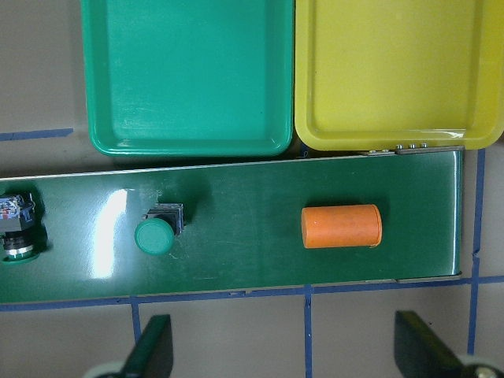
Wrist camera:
Across, is the green button at pixel column 154, row 236 bigger than 0.02 m? yes
the depth at the orange cylinder at pixel column 331, row 226? Tell me briefly. Roughly 0.400 m from the viewpoint.
Quick check: the orange cylinder at pixel column 331, row 226 wider than 0.08 m? no
I'd like the real length of the orange cylinder at pixel column 331, row 226, please. Tell me briefly. I make the orange cylinder at pixel column 331, row 226 about 0.086 m.
